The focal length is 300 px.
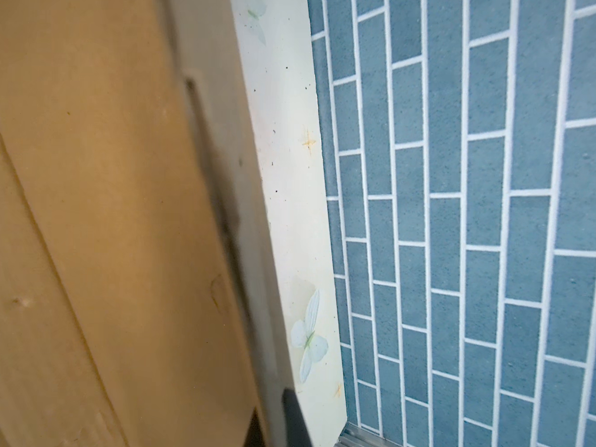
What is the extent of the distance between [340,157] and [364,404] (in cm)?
41.8

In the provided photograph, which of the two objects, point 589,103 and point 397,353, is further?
point 397,353

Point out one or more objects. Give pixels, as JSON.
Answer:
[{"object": "paper box", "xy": [22, 185]}]

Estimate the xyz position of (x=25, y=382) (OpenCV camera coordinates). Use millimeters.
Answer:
(-154, 84, 155)

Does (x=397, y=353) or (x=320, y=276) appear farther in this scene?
(x=397, y=353)

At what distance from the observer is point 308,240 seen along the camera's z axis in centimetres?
41.7

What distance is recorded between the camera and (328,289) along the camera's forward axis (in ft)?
1.547

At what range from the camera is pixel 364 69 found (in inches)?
16.54

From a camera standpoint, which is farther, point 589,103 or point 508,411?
point 508,411

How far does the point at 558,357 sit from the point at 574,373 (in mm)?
22

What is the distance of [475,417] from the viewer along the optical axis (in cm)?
45.4

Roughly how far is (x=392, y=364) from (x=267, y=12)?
50.2cm

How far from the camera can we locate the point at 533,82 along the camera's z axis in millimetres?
335

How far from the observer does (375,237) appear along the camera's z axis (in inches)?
18.41

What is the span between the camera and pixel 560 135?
1.098ft

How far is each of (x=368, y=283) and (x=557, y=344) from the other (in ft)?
0.753

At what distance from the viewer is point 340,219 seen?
0.492 meters

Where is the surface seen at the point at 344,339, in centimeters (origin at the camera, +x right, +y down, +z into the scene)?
(8.2, 19.5, 54.5)
